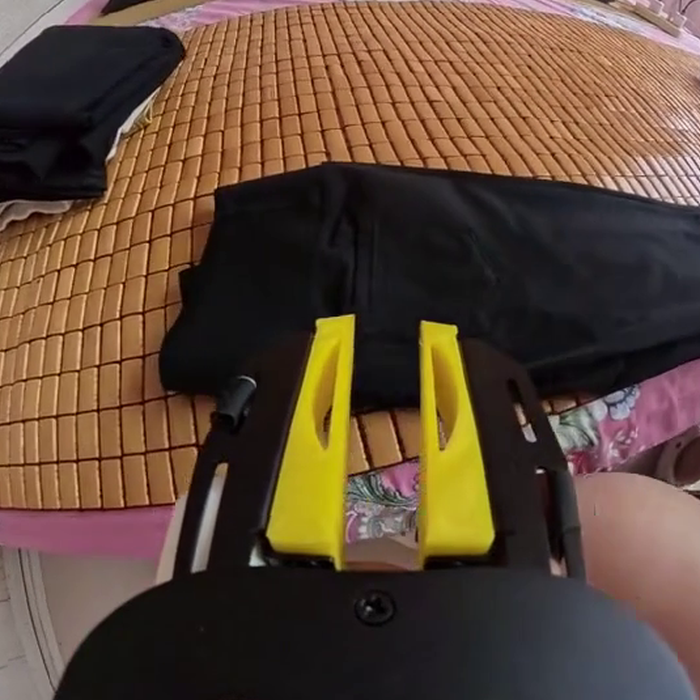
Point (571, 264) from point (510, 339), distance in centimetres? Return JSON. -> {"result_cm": 11.8}
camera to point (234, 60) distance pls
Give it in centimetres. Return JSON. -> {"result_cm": 51.1}
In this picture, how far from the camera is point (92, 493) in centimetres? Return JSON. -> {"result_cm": 27.8}
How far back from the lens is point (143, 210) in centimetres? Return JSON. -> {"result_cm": 38.5}
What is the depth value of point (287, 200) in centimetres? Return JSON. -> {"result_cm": 34.8}
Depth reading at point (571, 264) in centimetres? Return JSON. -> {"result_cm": 32.2}
